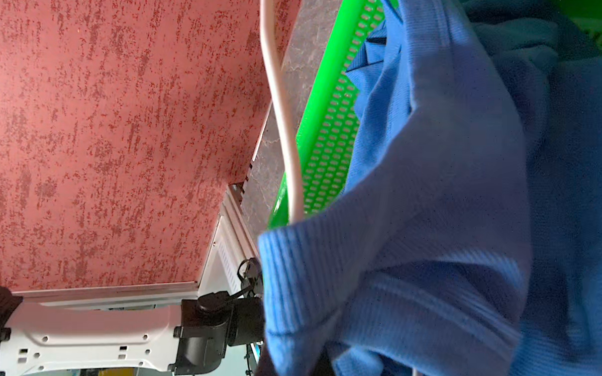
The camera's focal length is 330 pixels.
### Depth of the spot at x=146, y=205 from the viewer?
Its depth is about 72.3 cm.

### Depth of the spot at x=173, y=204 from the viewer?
Its depth is about 75.1 cm.

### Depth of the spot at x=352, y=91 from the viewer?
Its depth is about 32.8 cm.

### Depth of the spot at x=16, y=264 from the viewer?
Its depth is about 66.7 cm.

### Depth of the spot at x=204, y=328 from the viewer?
Its depth is about 45.6 cm.

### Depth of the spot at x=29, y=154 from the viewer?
Its depth is about 57.0 cm.

